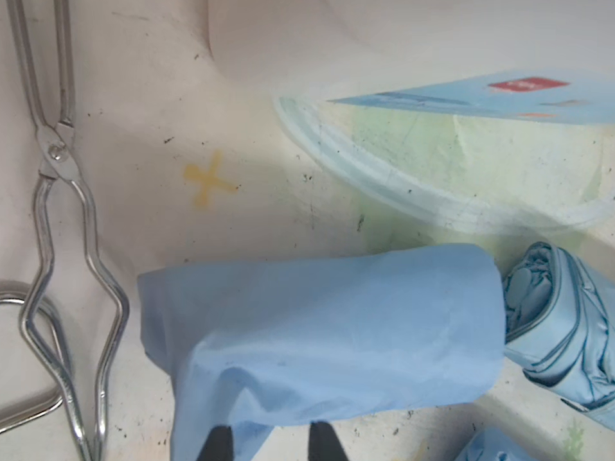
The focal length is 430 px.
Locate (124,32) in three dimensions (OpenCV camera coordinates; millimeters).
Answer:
(-71, -72, 158)

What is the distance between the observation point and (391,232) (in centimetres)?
22.6

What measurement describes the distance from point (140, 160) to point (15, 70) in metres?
0.051

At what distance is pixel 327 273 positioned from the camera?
0.167 m

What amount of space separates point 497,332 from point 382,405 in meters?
0.064

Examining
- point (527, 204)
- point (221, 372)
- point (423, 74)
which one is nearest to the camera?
point (423, 74)

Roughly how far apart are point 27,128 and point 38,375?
86 millimetres

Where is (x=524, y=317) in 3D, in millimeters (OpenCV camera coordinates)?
(115, 43, 243)

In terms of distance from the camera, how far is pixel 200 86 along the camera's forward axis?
0.569 feet

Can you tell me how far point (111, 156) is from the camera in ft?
0.525

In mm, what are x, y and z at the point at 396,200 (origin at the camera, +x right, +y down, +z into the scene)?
(45, -16, 225)

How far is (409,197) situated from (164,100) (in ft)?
0.426

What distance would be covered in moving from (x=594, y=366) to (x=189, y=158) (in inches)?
9.16

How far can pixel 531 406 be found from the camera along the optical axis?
0.292 meters

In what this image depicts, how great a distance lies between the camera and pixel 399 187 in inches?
8.87

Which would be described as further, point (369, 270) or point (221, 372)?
point (369, 270)

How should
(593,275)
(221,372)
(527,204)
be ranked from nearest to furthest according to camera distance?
(221,372) → (593,275) → (527,204)

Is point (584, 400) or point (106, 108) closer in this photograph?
point (106, 108)

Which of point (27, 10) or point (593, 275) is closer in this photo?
point (27, 10)

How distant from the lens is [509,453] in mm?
235

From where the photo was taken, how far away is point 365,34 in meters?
0.088

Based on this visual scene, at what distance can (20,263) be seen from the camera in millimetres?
150

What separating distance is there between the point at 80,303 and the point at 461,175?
7.82 inches
